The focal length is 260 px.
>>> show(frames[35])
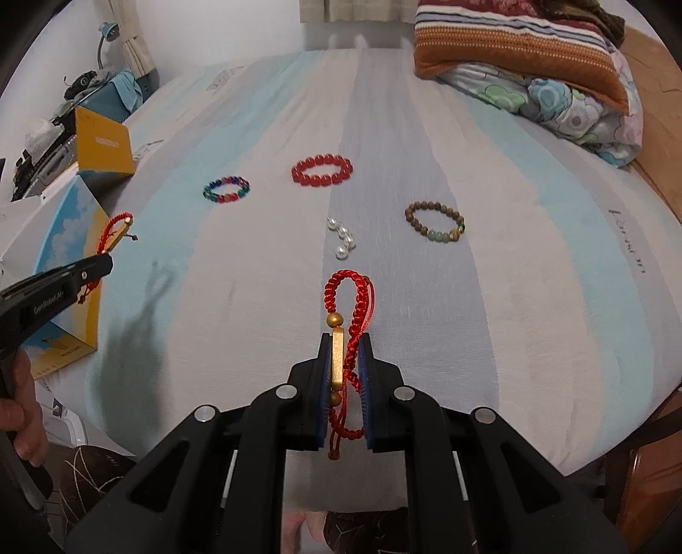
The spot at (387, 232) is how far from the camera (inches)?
around 10.5 inches

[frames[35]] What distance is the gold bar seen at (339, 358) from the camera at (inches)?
around 4.3 inches

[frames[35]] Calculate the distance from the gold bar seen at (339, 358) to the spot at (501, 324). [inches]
around 6.9 inches

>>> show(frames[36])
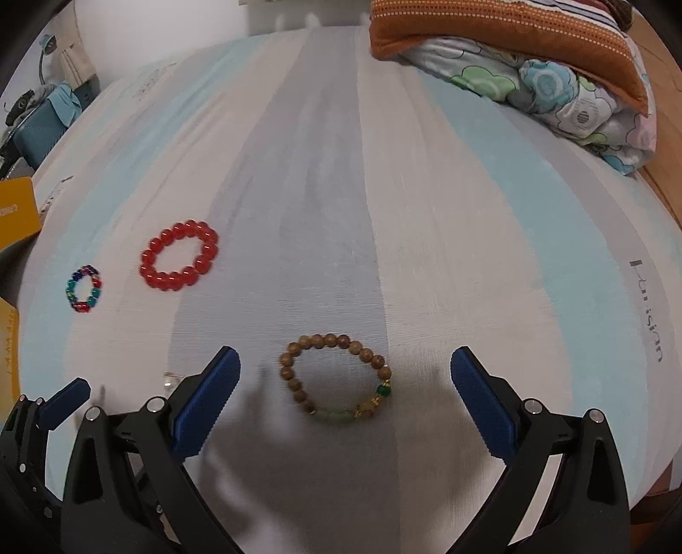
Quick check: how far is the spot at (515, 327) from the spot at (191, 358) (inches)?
around 9.2 inches

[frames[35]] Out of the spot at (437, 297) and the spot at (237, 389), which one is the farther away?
the spot at (437, 297)

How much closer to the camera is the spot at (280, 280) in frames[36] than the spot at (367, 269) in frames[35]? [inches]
2.4 inches

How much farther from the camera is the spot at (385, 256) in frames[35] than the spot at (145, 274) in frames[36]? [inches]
2.9 inches

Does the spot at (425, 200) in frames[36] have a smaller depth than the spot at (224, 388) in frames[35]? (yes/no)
no

